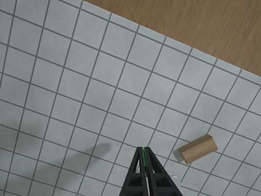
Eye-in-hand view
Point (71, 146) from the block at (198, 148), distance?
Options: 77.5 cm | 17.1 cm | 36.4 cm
17.1 cm

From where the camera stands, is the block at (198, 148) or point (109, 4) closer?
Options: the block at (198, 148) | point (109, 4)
the block at (198, 148)

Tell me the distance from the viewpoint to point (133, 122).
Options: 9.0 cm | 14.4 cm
14.4 cm

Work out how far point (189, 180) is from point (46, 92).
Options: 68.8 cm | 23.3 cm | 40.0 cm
23.3 cm

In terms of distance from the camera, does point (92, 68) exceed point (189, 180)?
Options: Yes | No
No

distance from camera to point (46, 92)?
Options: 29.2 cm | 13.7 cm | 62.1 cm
13.7 cm

